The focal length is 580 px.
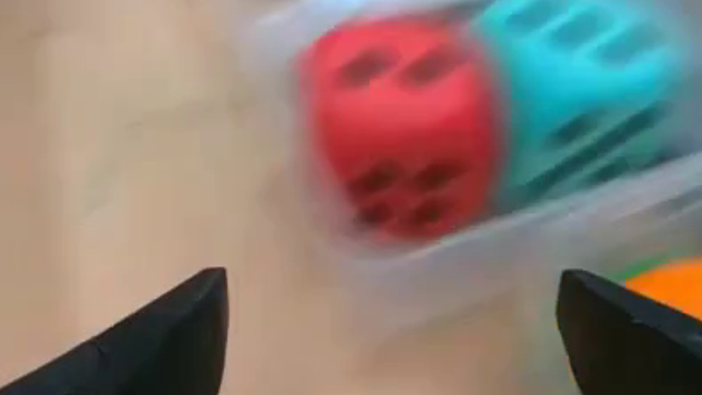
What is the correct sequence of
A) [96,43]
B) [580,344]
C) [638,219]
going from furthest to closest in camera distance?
[96,43] → [638,219] → [580,344]

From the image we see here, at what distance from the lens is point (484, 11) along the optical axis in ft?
0.908

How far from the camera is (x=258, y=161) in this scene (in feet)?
1.052

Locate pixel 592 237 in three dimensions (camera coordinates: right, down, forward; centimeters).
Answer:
(8.6, 1.4, 20.6)

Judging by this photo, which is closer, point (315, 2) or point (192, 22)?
point (315, 2)

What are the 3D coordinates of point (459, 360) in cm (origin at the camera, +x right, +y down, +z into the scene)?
(4.8, 7.2, 25.4)

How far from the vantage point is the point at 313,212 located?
11.82 inches

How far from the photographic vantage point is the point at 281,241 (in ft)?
0.949

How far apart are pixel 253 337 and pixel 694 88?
9.00 inches

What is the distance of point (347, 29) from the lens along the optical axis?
260 mm

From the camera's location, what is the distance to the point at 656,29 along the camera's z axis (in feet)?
0.856

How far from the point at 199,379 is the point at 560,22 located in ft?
0.765

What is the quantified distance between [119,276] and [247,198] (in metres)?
0.074

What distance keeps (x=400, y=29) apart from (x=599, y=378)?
19.6cm

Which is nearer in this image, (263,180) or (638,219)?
(638,219)

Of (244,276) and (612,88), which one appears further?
(244,276)

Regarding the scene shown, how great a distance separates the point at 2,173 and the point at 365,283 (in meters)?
0.208

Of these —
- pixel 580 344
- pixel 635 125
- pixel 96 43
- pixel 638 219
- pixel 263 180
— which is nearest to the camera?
pixel 580 344

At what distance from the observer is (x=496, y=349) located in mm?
258

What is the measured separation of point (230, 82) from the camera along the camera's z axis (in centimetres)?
35.8

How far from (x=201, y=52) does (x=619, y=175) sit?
0.261 meters

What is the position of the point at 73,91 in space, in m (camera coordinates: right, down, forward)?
(-0.171, -0.065, 0.351)

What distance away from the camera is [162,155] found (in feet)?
1.056
